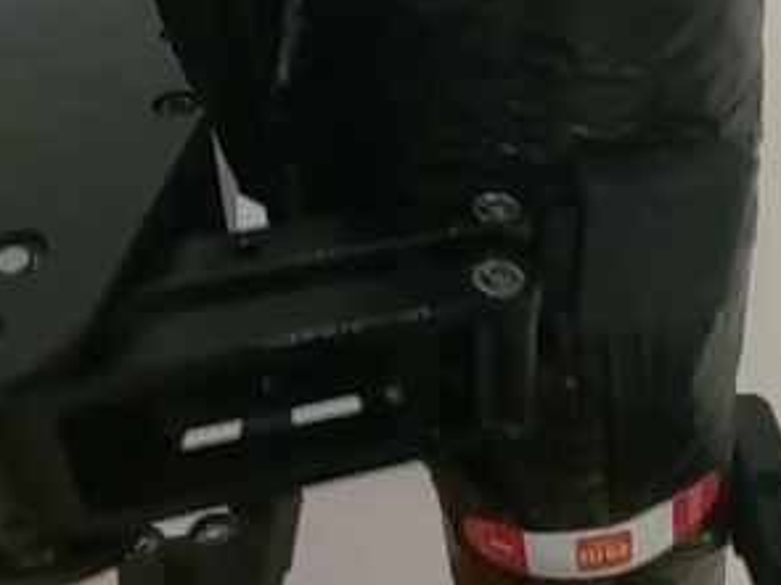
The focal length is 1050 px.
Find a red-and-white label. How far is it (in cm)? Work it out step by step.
Location: (589, 546)
Edges: (482, 557), (709, 516)
Size in pixels = sqrt((709 - 482)^2 + (557 - 516)^2) = 231 px
Physical size ≈ 3.1 cm
Depth = focal length * physical size / size in pixels = 1050 * 3.1 / 231 = 14.1 cm
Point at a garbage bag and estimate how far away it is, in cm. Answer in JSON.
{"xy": [538, 101], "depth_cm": 9.4}
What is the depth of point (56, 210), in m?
0.086
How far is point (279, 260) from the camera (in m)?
0.097
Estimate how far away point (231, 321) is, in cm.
8.7
